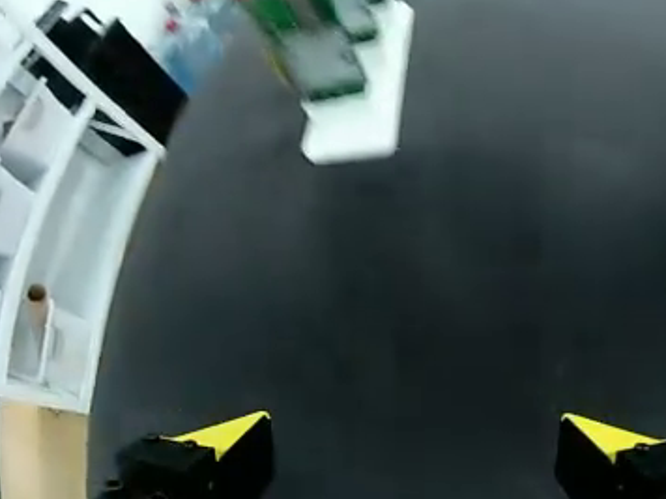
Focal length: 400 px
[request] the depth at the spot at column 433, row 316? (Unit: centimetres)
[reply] 24.0 centimetres
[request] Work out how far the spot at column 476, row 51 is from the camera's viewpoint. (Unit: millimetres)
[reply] 329 millimetres
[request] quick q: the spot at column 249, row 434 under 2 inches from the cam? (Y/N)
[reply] N
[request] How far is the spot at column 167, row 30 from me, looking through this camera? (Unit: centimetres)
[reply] 164.1 centimetres
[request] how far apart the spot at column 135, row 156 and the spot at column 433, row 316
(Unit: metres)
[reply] 1.834 metres
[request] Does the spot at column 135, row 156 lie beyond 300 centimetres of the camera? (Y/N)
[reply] N
